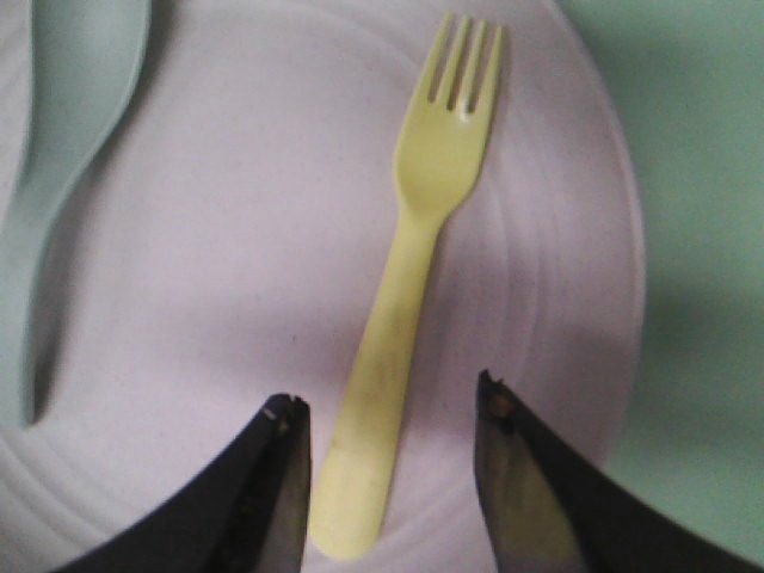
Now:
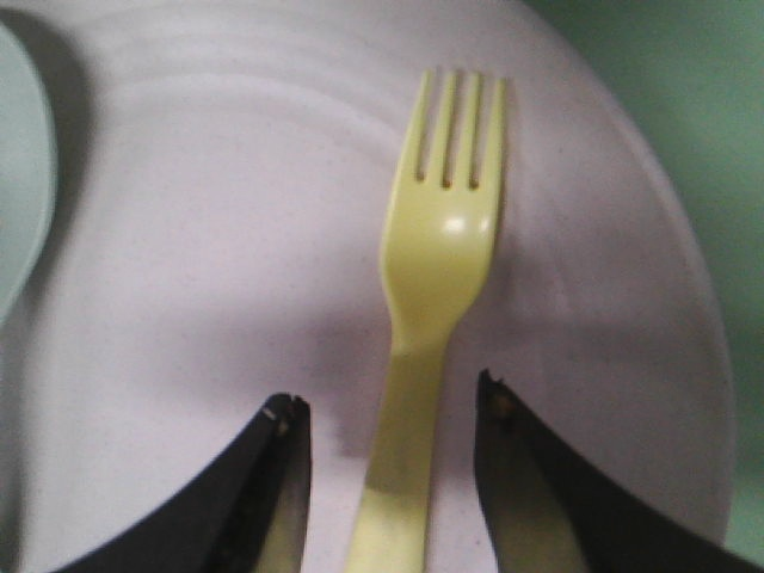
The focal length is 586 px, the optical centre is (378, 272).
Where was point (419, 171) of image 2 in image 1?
[431, 95]
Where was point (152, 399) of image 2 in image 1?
[188, 260]
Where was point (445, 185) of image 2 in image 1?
[450, 108]
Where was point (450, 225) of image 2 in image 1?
[450, 140]
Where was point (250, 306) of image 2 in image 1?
[281, 191]
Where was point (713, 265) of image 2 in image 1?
[640, 196]
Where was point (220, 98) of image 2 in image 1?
[279, 20]
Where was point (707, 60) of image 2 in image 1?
[648, 42]
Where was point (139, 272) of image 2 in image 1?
[192, 153]
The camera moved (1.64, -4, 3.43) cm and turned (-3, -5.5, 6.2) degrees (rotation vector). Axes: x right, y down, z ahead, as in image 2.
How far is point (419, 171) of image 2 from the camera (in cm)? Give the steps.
Same point in image 1: (431, 95)
Lens distortion: small
Without the rotation = (431, 95) rotated by (3, 5.5, -6.2) degrees = (468, 51)
Parallax in y = 51 - 171 = -120 px
Pixels from centre = 51 - 272 = -221 px
Depth = (focal length · move down - pixels from centre · move ahead) / parallax = (586 · (-4) - (-221) · 3.43) / (-120) = (-2344 - (-758.03)) / (-120) = -1585.97 / (-120) = 13.2 cm
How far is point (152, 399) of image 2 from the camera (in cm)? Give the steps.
Same point in image 1: (188, 260)
Lens distortion: small
Without the rotation = (188, 260) rotated by (3, 5.5, -6.2) degrees = (246, 247)
Parallax in y = 247 - 399 = -152 px
Pixels from centre = 247 - 272 = -25 px
Depth = (focal length · move down - pixels from centre · move ahead) / parallax = (586 · (-4) - (-25) · 3.43) / (-152) = (-2344 - (-85.75)) / (-152) = -2258.25 / (-152) = 14.9 cm
